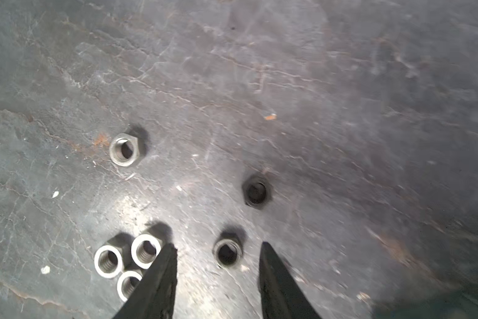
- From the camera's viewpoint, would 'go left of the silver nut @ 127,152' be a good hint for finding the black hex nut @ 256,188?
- no
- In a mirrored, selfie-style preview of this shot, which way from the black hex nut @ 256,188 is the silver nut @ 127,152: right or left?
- right
